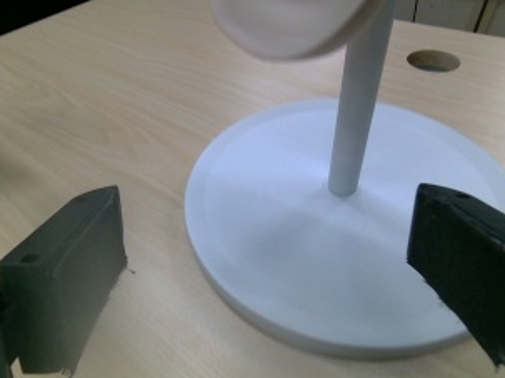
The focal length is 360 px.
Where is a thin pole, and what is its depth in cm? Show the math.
Position in the image: (360, 107)
Edge pixels: (342, 83), (376, 90)
Apparent size = sqrt((376 - 342)^2 + (90 - 83)^2) = 35 px
Physical size: about 1.7 cm
Depth = focal length * physical size / apparent size = 360 * 1.7 / 35 = 17.5 cm
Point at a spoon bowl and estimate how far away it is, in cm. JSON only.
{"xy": [290, 14], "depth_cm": 15.2}
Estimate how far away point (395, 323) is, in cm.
17.1
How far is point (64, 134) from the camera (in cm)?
33.2
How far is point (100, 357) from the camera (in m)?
0.18
